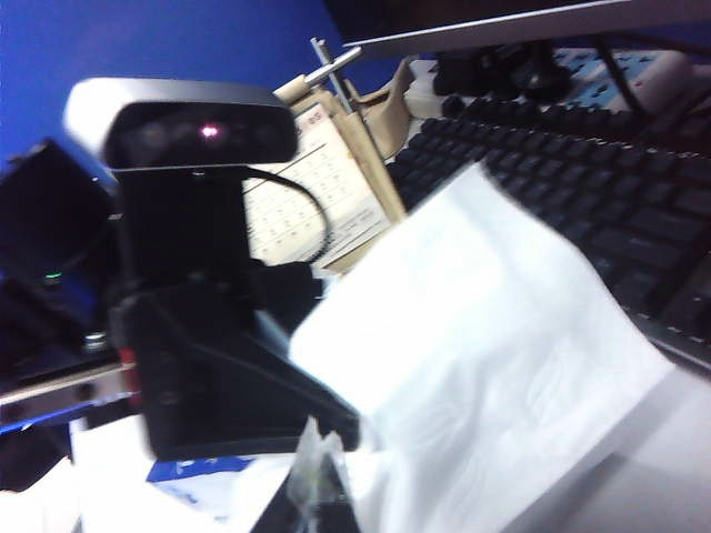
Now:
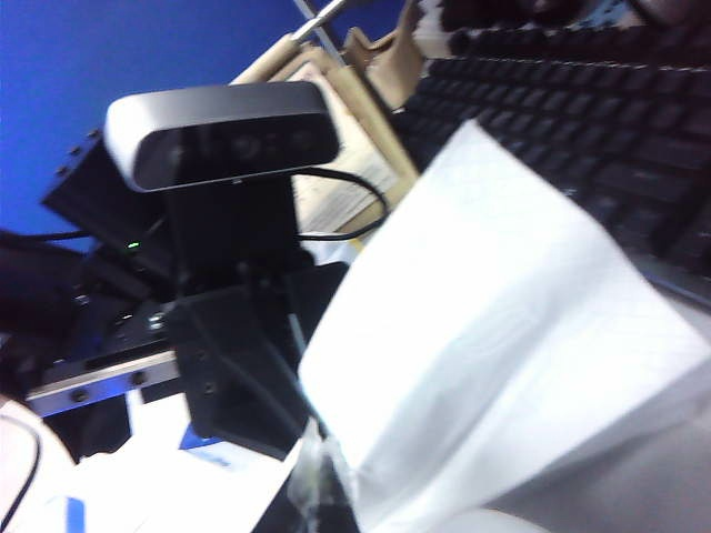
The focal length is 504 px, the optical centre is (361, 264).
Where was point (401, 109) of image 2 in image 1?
[392, 160]
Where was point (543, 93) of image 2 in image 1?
[537, 161]
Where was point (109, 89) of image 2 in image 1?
hidden
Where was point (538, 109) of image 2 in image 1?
[532, 174]
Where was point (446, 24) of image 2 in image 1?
[437, 89]
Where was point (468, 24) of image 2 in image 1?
[460, 91]
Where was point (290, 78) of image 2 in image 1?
[301, 115]
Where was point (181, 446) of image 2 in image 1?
[148, 479]
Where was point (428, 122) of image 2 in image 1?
[422, 175]
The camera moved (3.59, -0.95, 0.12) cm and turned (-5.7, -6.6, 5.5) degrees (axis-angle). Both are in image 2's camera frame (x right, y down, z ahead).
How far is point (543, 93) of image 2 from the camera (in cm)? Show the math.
In image 1: (537, 161)
Lens distortion: small
Without the rotation = (537, 161) rotated by (5.7, 6.6, -5.5) degrees = (597, 80)
Disparity in x = 597 − 543 = 54 px
Pixels from centre = 597 − 361 = 236 px
Depth = (focal length × move right − pixels from centre × move ahead) / disparity = (504 × 3.59 − 236 × 0.12) / 54 = (1809.36 − 28.32) / 54 = 1781.04 / 54 = 33.0 cm
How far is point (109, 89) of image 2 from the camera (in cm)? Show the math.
In image 1: hidden, so can't triangulate
Depth ≈ 54.6 cm
